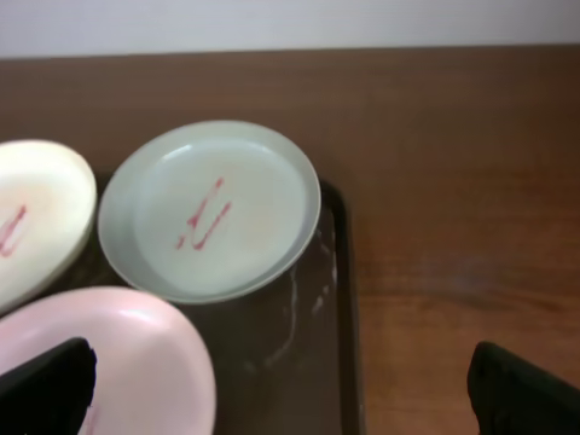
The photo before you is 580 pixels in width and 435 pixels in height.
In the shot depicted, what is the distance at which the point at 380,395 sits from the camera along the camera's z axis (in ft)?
0.839

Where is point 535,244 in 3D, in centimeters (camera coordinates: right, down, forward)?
(20.6, 2.3, 33.2)

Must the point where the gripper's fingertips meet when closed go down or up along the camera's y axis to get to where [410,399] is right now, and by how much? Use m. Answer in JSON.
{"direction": "down", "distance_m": 0.083}

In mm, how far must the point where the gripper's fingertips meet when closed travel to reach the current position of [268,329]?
196

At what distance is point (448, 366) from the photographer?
26.6 cm

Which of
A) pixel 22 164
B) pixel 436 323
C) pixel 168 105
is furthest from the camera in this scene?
pixel 168 105

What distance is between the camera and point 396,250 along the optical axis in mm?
332

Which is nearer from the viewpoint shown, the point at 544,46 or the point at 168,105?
the point at 168,105

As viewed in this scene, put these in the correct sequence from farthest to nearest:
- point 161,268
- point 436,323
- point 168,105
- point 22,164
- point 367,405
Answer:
point 168,105, point 22,164, point 161,268, point 436,323, point 367,405

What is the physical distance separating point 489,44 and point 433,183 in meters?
0.326

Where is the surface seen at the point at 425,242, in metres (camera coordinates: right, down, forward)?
(0.115, 0.021, 0.337)

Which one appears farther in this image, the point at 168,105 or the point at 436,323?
the point at 168,105

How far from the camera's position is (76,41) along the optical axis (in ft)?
1.878

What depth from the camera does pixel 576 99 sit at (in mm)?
472

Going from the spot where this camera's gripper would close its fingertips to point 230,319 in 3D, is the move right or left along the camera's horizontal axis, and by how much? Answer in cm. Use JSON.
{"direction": "left", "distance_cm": 4.2}

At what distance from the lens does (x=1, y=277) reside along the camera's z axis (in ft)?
1.029

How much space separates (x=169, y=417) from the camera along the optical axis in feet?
0.787

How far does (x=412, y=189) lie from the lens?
0.380 m

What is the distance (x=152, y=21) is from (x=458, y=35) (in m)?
0.439

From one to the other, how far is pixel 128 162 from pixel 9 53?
1.374ft

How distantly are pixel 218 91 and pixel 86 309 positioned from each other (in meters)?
0.333

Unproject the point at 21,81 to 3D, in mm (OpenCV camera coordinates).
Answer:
(-386, -195, 546)

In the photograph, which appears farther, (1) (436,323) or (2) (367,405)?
(1) (436,323)

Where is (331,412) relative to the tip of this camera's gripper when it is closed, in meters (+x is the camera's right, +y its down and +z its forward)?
(0.029, 0.089, 0.152)

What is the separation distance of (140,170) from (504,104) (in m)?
0.421

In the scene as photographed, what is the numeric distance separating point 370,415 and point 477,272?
144mm

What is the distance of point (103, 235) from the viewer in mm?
318
